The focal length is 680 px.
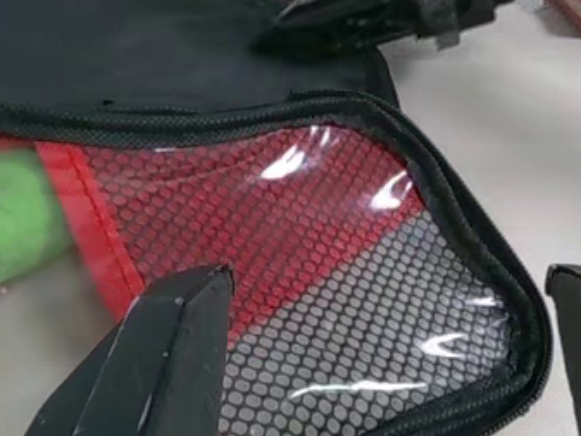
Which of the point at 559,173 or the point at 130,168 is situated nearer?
the point at 130,168

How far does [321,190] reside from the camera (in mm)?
217

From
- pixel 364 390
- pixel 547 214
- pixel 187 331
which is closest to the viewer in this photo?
pixel 187 331

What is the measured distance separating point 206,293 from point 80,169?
12.1 centimetres

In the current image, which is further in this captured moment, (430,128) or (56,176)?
(430,128)

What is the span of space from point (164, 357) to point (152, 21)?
0.233 m

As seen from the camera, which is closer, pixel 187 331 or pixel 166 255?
pixel 187 331

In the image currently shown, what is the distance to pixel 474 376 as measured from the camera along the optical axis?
182 mm

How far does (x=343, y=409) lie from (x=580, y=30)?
0.918 feet

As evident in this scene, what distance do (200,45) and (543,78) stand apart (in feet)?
0.520

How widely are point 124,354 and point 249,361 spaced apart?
10.4 centimetres

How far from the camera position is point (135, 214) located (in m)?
0.191

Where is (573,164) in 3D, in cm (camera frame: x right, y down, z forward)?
(11.4, -2.2, 26.7)

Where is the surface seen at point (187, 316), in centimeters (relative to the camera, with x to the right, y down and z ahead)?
(-1.2, 1.1, 7.8)

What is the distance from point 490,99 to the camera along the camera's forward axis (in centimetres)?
28.9

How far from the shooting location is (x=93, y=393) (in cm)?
6.8

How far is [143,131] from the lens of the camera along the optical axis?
0.207 metres

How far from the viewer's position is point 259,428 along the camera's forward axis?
0.531 ft

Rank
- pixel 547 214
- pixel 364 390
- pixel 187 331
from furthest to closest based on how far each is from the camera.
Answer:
pixel 547 214, pixel 364 390, pixel 187 331

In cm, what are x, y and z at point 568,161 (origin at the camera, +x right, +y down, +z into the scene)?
(11.2, -2.3, 26.8)

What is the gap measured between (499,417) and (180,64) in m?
0.173

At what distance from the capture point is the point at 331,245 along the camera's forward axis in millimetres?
206

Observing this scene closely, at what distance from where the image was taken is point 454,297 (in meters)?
0.203
